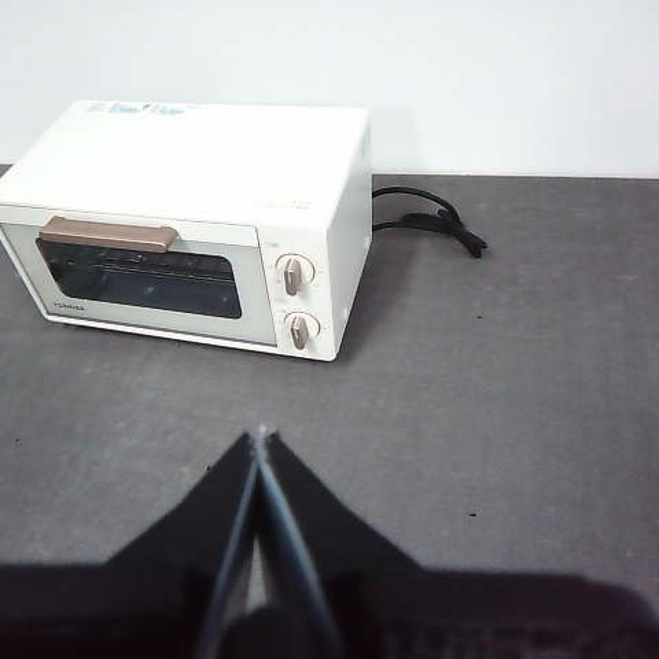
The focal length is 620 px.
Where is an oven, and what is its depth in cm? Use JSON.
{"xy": [212, 165], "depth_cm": 61.6}
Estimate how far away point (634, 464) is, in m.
0.56
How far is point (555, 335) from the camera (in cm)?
67.8
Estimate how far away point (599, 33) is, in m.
0.72
